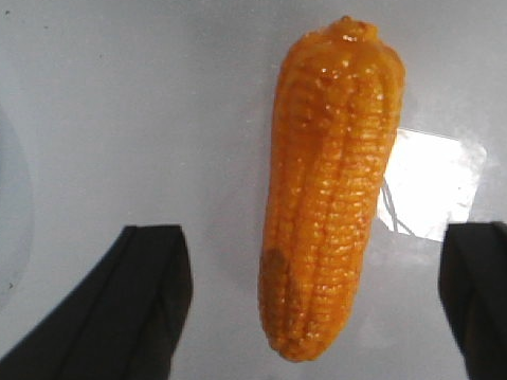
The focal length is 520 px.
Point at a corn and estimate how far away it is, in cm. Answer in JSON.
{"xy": [331, 190], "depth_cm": 17.0}
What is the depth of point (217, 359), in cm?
24.5
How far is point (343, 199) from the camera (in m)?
0.171
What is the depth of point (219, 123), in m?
0.214
